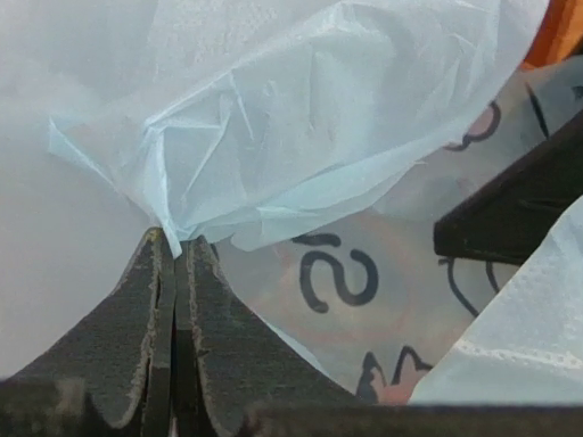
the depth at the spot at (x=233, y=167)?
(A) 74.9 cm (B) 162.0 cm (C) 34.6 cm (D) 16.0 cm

(D) 16.0 cm

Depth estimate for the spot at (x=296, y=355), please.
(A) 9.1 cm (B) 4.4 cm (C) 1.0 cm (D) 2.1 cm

(A) 9.1 cm

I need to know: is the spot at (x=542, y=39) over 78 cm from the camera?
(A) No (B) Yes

(A) No

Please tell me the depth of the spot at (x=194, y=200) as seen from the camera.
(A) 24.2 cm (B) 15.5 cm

(B) 15.5 cm

